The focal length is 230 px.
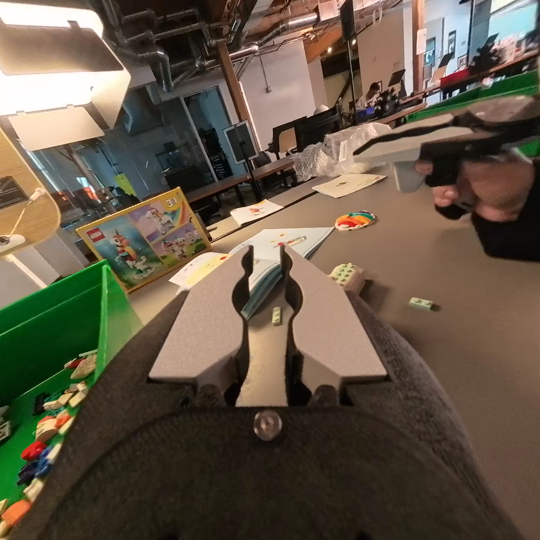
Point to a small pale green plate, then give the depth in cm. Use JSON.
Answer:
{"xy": [277, 315], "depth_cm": 24.6}

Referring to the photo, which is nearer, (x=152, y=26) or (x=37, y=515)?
(x=37, y=515)

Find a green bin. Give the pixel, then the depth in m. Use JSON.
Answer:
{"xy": [52, 321], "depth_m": 0.276}

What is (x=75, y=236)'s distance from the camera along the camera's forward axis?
469.9cm

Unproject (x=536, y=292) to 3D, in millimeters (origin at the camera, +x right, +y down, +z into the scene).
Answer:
(207, 18, 176)

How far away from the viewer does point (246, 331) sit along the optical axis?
78 millimetres

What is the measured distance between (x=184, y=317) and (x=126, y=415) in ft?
0.108

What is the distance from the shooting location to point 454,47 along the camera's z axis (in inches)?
187.76

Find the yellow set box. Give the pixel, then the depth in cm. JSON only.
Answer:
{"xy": [146, 236], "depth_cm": 43.7}

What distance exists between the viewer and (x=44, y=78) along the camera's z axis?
1.190ft

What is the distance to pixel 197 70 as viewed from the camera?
4.434 m

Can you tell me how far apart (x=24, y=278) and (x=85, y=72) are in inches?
185.05

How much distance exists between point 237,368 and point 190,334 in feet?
0.064

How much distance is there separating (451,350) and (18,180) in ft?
1.914

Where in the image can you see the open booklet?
[292,242]

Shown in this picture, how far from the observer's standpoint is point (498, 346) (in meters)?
0.153

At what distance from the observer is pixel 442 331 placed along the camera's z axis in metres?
0.175

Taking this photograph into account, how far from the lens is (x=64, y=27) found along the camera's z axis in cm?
37.6

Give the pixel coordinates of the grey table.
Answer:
[438, 380]

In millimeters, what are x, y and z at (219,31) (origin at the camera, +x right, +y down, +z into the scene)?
(-917, -4333, 4113)

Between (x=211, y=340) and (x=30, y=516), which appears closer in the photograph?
(x=30, y=516)

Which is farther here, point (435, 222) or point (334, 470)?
point (435, 222)
